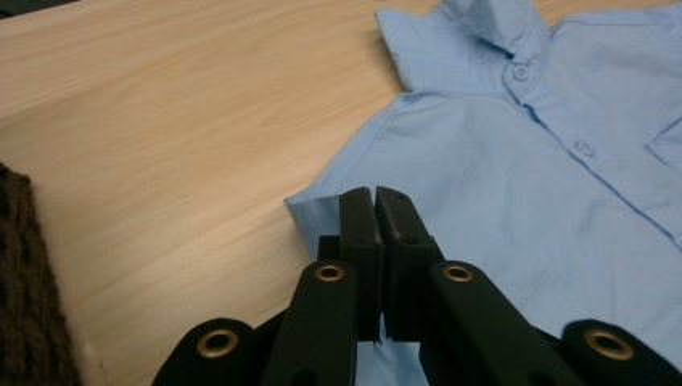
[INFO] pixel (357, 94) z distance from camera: 24 centimetres
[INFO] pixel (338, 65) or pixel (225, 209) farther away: pixel (338, 65)
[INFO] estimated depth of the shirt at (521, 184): 21 centimetres
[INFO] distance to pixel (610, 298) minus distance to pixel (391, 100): -6 centimetres
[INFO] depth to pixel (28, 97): 22 centimetres
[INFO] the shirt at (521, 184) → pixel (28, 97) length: 31 centimetres
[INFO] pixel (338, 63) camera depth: 25 centimetres
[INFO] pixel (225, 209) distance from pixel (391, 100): 13 centimetres
